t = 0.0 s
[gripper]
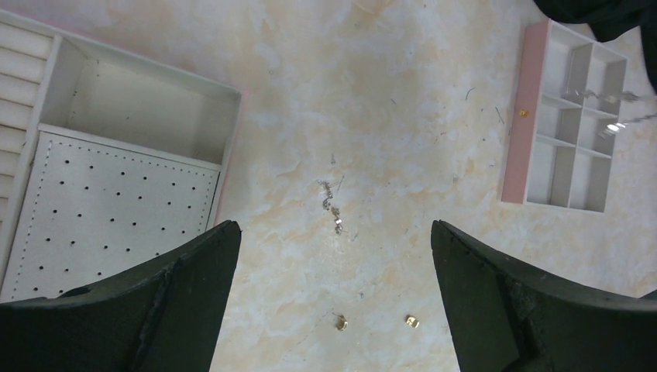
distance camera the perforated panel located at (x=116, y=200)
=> 7.8 inches.
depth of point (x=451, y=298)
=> 4.8 inches.
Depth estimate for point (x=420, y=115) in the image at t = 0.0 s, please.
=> 14.3 inches.
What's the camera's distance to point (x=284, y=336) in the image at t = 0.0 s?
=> 12.7 inches.
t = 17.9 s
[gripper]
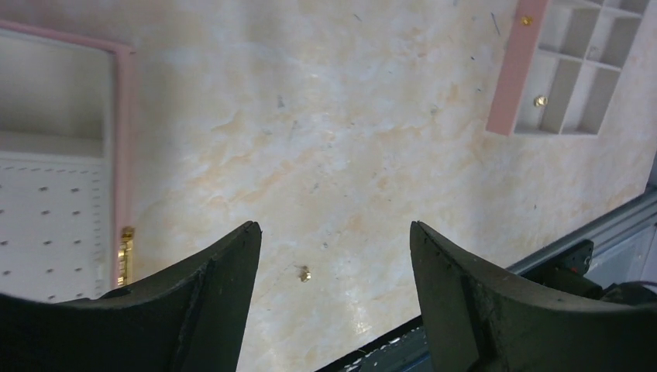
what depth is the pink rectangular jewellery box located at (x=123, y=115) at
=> 6.4 inches.
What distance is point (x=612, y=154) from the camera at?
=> 19.5 inches.
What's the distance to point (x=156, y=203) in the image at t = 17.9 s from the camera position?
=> 9.9 inches.
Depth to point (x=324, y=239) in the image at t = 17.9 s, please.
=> 13.0 inches.
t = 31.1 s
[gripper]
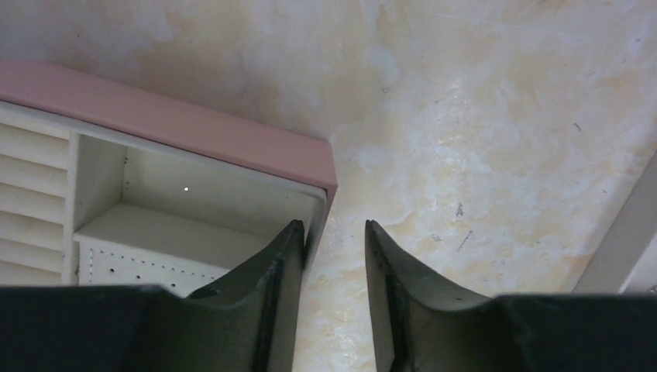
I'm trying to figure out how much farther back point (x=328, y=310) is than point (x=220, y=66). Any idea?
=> 2.5 inches.
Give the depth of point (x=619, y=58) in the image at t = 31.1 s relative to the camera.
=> 7.9 inches.
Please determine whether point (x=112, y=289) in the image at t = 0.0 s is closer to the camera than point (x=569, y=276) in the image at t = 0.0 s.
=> Yes.
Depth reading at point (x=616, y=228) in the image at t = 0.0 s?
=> 20.4 inches.
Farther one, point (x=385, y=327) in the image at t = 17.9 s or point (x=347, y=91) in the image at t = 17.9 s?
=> Point (x=385, y=327) in the image at t = 17.9 s.
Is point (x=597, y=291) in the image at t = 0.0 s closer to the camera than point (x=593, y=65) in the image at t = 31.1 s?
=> Yes.
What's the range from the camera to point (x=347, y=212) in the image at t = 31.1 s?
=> 9.0 inches.
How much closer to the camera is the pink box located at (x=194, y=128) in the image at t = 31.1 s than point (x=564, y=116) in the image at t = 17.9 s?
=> 8.7 inches.
